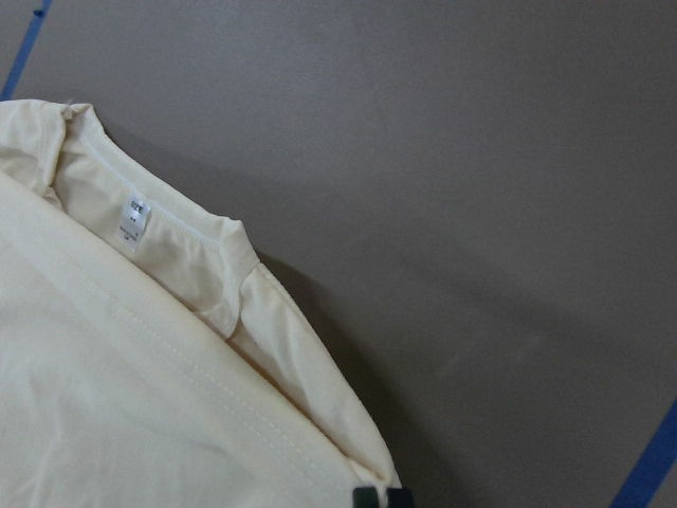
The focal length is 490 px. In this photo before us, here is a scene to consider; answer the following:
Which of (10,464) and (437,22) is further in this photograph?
(10,464)

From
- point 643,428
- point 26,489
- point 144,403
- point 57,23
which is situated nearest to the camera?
point 643,428

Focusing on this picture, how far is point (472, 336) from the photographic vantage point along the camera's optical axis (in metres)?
0.202

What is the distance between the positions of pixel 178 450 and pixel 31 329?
0.114 m

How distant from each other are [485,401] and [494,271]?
0.053 metres

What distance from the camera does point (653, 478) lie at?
177 mm

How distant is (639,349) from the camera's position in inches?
7.16

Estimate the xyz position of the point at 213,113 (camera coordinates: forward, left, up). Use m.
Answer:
(0.254, 0.066, 0.072)

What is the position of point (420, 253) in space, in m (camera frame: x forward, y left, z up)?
(0.212, -0.035, 0.000)

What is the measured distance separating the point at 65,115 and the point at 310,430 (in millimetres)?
229

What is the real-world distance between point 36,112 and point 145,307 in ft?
0.495

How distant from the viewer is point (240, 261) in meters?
0.217

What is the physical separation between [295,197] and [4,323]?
18.2cm

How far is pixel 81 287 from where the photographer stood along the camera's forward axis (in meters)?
0.240

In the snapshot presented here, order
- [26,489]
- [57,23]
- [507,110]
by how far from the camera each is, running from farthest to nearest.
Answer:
[57,23]
[26,489]
[507,110]

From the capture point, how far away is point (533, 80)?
20.2 cm

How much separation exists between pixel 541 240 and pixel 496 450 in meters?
0.086

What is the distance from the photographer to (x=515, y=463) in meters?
0.193

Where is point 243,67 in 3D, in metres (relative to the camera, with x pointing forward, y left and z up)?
(0.250, 0.049, 0.095)

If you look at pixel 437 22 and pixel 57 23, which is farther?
pixel 57 23

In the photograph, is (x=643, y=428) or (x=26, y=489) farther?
(x=26, y=489)

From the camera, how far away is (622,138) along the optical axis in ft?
0.621

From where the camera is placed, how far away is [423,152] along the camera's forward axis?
0.215 meters
